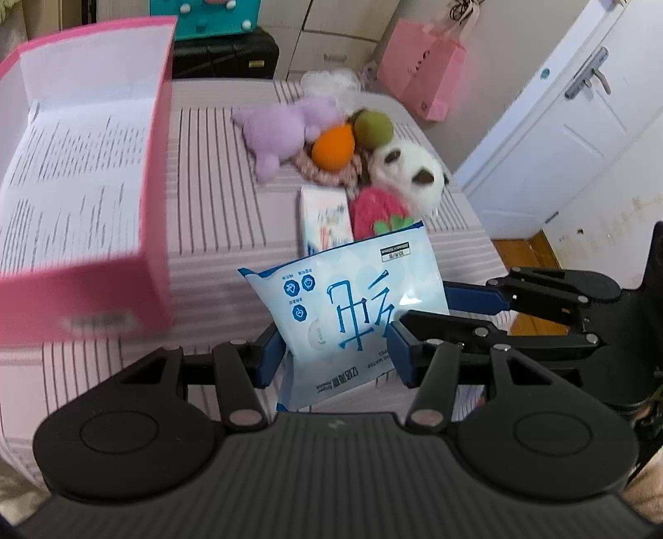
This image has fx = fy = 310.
Input: With respect to the camera, is the blue-white tissue pack moved farther or closer when it's brought to the orange ball near (332, 152)? Return JSON.
Output: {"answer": "farther"}
Input: In image coordinates, must the blue-white tissue pack move up or down to reach the lilac plush animal? Return JSON.
Output: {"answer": "up"}
Input: Against the blue-white tissue pack, is the green ball near (373, 128) nearer to or farther from the camera? Reply closer or farther. Return JSON.
Output: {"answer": "farther"}
Input: In this photo, which way must the green ball near (373, 128) travel vertically to reach the blue-white tissue pack: up or down? Return JSON.
Output: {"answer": "down"}
Input: is the lilac plush animal farther from the camera than the blue-white tissue pack or closer? one word please
Return JSON.
Output: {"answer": "farther"}
Input: Is the orange ball near (332, 152) less than 9 cm in width? Return JSON.
Output: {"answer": true}
Input: Which way, up or down in the image, would the orange ball near (332, 152) have to slide to end up at the blue-white tissue pack? Return JSON.
Output: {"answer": "down"}
